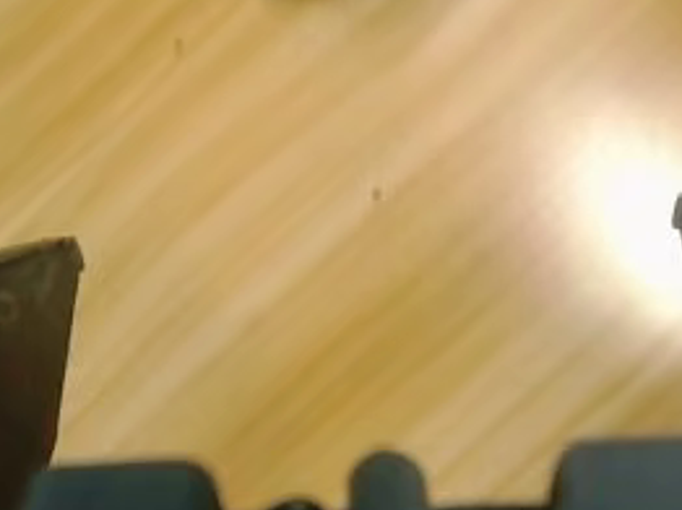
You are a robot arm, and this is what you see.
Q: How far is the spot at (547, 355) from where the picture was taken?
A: Roughly 11.9 inches.
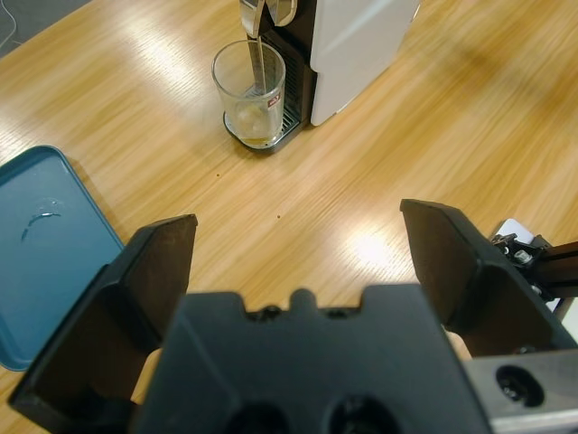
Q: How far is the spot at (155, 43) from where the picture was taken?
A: Roughly 15.6 inches.
